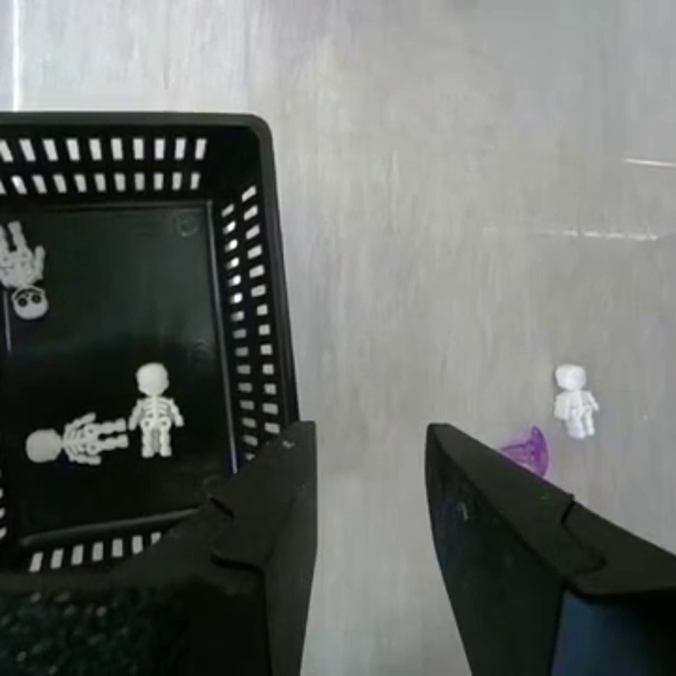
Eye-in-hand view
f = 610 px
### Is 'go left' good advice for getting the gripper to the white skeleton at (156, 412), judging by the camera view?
yes

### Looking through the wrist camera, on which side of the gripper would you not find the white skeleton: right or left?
right

